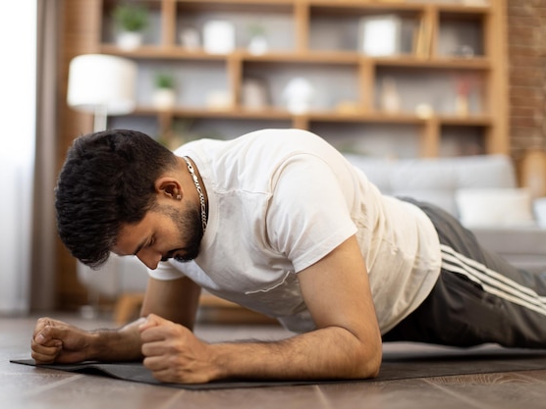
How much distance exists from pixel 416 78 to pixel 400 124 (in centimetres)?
37

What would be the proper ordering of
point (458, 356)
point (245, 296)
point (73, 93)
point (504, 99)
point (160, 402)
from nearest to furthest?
point (160, 402) < point (245, 296) < point (458, 356) < point (73, 93) < point (504, 99)

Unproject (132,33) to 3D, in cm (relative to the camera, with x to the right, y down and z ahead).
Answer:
(-97, -117, 503)

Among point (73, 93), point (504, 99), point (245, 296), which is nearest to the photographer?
point (245, 296)

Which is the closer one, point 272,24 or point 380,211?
point 380,211

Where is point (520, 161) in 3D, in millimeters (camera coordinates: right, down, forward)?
(1695, -295, 5043)

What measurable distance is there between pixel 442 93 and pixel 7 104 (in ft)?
9.96

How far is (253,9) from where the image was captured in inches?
208

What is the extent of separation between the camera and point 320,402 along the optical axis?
42.1 inches

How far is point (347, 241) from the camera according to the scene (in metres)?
1.23

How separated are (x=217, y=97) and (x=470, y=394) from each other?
4.05 metres

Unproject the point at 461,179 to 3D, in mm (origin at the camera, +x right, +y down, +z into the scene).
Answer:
(1082, -141, 4241)

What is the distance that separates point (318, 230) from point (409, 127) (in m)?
4.29

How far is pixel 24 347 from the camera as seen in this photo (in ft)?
6.74

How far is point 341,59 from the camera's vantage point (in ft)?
16.8

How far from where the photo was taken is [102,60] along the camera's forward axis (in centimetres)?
426

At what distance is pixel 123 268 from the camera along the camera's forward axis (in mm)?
3747

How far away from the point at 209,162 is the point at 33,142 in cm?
322

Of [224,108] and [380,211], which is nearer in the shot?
[380,211]

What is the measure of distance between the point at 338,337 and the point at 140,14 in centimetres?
421

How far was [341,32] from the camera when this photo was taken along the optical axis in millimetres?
5415

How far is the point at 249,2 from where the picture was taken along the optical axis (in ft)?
16.9

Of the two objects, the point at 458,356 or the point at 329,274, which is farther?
the point at 458,356
